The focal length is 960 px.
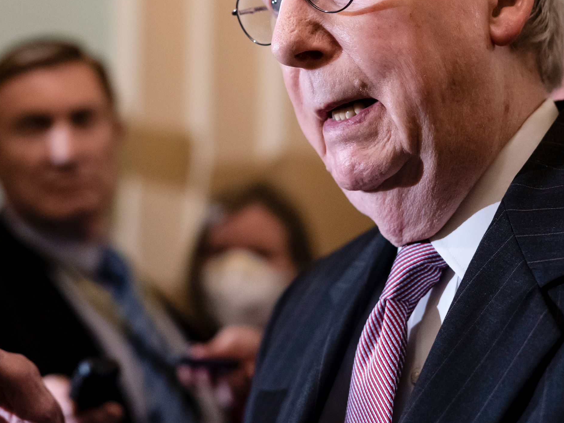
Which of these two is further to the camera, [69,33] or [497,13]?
[69,33]

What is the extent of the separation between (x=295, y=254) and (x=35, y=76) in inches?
41.6

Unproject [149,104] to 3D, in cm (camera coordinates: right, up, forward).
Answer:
(-48, 39, 349)

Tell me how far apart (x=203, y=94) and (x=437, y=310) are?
7.86 feet

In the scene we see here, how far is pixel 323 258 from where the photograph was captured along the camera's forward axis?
63.3 inches

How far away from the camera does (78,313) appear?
253 cm

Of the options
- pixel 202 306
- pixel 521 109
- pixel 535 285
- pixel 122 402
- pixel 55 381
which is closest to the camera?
pixel 535 285

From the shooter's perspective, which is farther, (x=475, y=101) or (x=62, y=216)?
(x=62, y=216)

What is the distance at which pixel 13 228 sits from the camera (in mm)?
2635

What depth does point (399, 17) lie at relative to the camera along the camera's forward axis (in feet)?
3.75

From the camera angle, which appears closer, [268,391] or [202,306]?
[268,391]

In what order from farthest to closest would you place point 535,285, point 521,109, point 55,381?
point 55,381 > point 521,109 > point 535,285

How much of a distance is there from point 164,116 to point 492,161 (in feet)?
7.90

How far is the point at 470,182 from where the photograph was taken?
3.96ft

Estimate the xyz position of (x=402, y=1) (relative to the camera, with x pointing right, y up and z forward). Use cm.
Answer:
(14, 25, 114)

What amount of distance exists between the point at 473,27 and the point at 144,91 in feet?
7.97

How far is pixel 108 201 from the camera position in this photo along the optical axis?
2.82m

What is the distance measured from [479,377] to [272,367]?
0.51 meters

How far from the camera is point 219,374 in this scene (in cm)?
221

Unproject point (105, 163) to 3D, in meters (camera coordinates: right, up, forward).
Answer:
(-0.52, 0.14, 2.79)

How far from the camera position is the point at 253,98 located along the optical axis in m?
3.54

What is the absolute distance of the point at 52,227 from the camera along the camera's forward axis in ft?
8.89

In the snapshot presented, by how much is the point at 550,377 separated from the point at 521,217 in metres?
0.21
